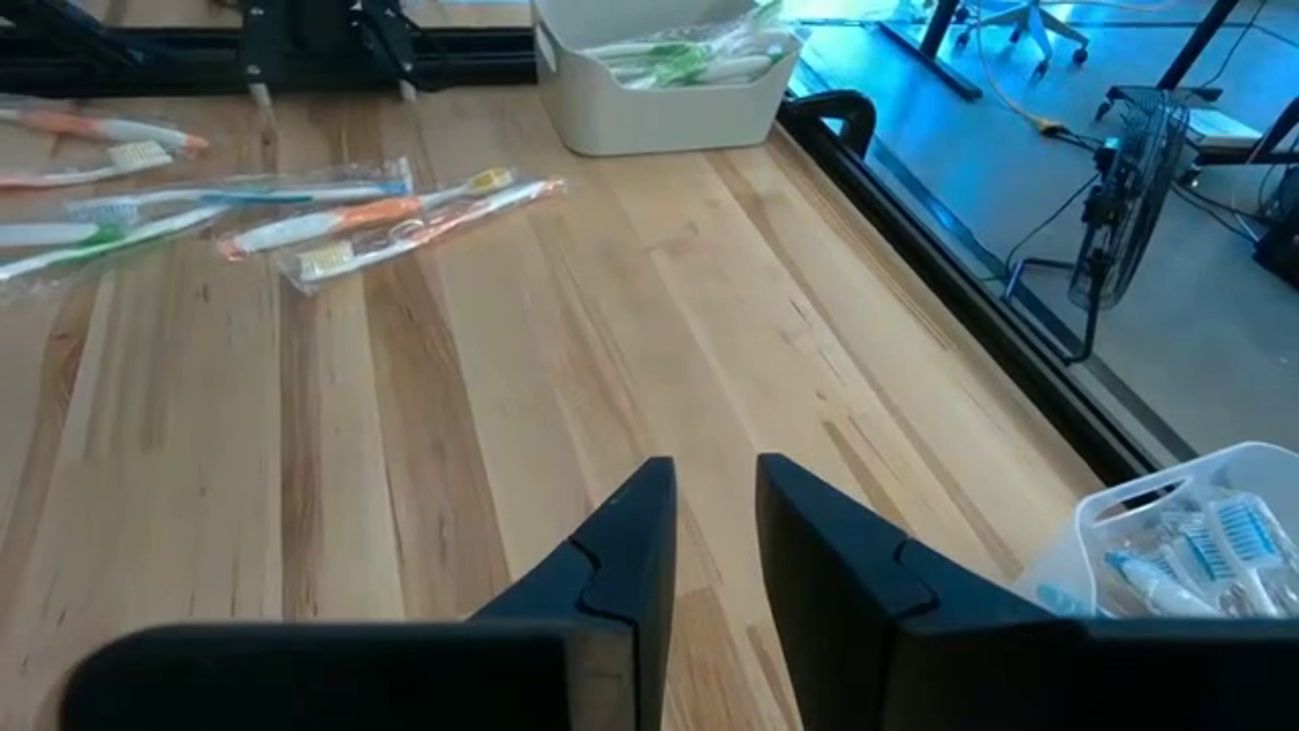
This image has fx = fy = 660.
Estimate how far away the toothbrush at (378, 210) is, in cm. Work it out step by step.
Physical size ~ 18.6 cm
Opposite edges: (225, 249), (512, 178)
Apparent size = sqrt((512 - 225)**2 + (249 - 178)**2) = 296 px
Depth = focal length * physical size / apparent size = 660 * 18.6 / 296 = 41.5 cm
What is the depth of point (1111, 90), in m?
2.95
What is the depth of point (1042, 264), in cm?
200.0
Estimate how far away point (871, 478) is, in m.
0.34
